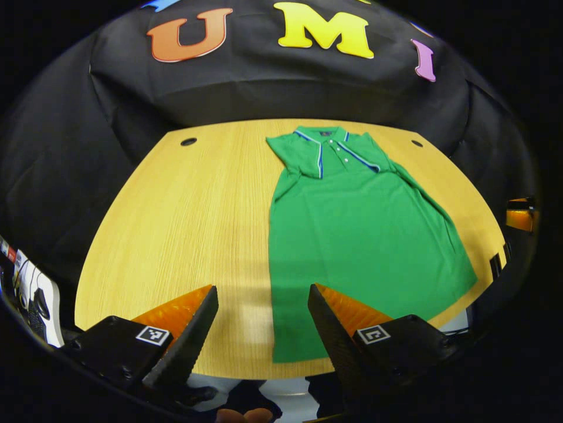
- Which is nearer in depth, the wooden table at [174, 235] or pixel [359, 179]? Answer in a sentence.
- That's the wooden table at [174, 235].
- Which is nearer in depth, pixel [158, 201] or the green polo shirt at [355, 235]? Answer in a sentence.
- That's the green polo shirt at [355, 235].
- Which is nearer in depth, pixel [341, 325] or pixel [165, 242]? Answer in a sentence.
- That's pixel [341, 325].
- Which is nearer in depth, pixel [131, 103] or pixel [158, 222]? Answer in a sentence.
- That's pixel [158, 222].
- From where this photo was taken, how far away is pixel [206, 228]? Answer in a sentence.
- It's about 26.8 centimeters away.
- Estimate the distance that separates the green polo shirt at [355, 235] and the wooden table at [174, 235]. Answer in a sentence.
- I get 27.7 centimeters.
